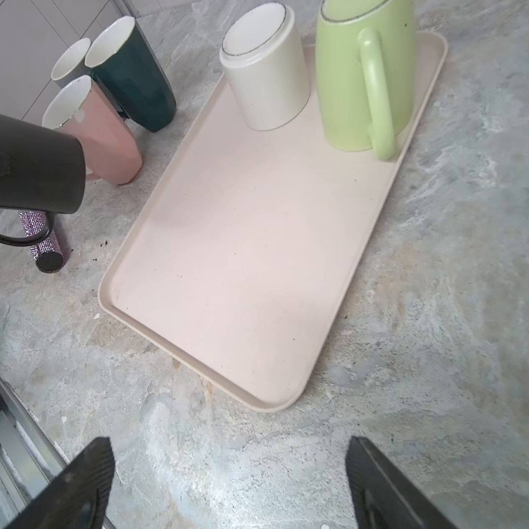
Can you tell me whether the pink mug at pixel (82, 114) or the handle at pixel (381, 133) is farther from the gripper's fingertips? the pink mug
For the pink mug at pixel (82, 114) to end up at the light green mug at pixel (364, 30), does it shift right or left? right
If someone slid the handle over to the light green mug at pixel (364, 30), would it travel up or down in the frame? up
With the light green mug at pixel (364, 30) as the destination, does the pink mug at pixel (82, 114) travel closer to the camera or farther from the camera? closer
